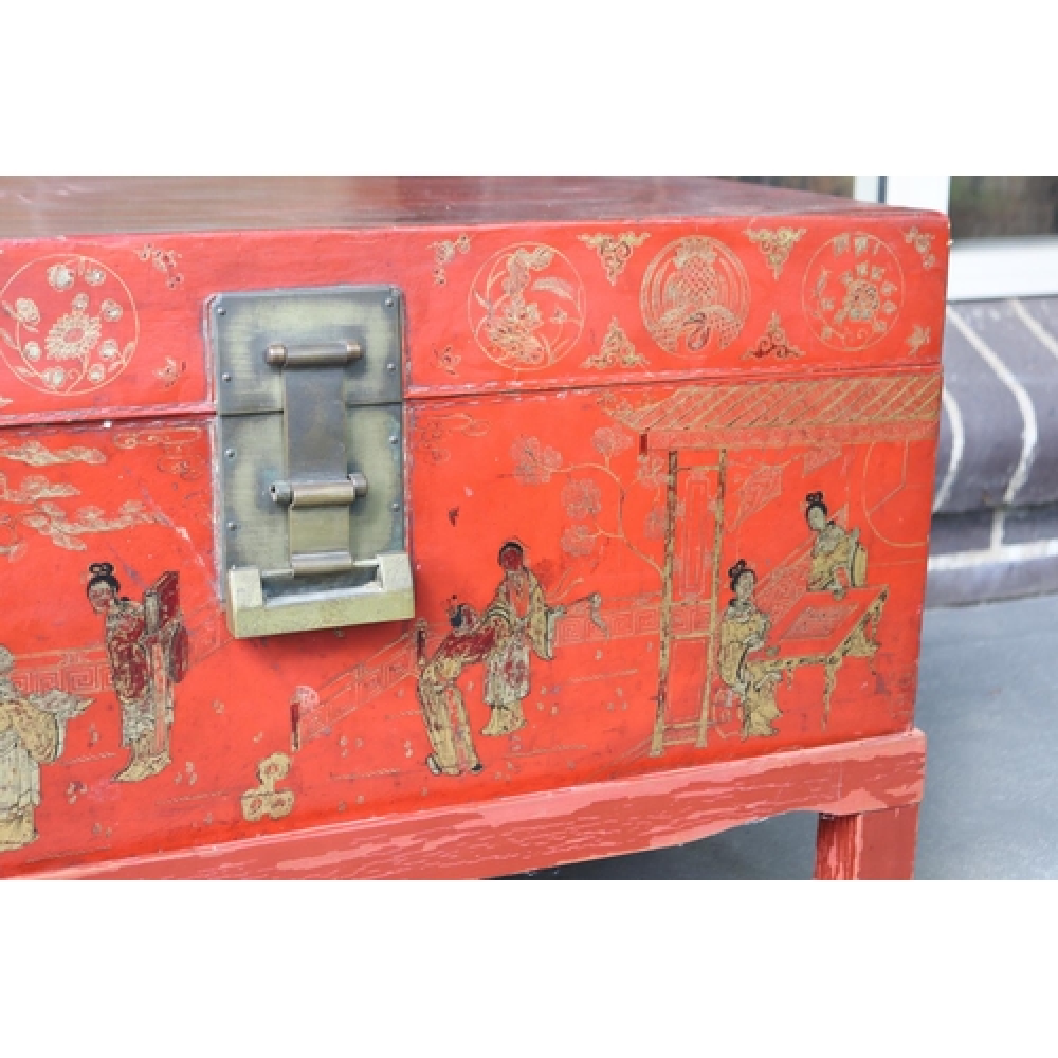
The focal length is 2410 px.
width across the metal latch at pixel 312,458	79 mm.
distance from camera to the stand leg at pixel 868,845	1215 mm.
max dimension of the metal latch at pixel 312,458	148 mm.
